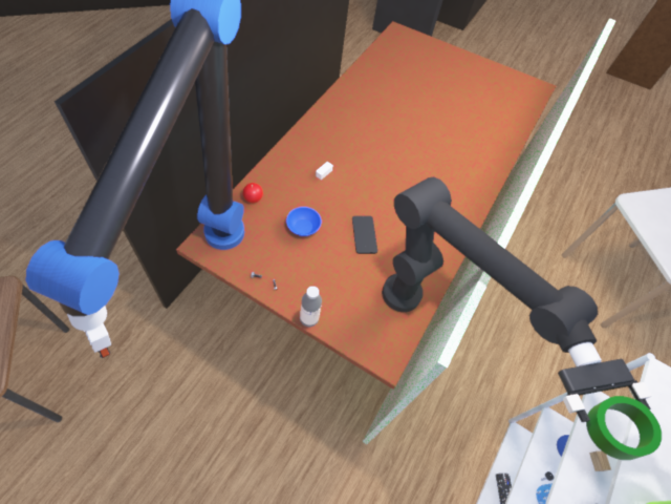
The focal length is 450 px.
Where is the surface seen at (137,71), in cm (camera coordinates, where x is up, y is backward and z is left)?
(48.4, -117.8, 53.3)

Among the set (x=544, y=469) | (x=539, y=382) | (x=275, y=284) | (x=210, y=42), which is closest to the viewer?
(x=210, y=42)

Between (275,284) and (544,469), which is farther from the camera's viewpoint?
(544,469)

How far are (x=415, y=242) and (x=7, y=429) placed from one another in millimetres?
1737

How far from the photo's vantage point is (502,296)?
7.298 feet

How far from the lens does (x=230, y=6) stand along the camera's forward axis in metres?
0.844

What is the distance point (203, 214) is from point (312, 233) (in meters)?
0.334

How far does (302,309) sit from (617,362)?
27.15 inches

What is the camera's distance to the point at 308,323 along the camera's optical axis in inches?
49.18

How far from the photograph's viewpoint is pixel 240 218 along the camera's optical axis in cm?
133.4

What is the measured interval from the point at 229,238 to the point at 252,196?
16.6 cm

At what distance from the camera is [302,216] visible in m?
1.452

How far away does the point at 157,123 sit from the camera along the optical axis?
2.525ft

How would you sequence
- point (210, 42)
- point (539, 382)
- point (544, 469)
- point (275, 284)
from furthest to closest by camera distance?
point (539, 382) → point (544, 469) → point (275, 284) → point (210, 42)

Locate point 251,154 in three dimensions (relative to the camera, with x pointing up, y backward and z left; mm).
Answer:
(433, -1997, 381)

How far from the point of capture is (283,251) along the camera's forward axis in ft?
4.551

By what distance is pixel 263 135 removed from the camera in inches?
79.38

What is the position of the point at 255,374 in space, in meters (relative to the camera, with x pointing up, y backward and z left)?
(-0.519, -1.897, 0.344)

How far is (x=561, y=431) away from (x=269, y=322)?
1.182 metres

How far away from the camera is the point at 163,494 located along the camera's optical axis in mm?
1630

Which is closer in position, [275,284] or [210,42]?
[210,42]

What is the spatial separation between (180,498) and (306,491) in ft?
1.530
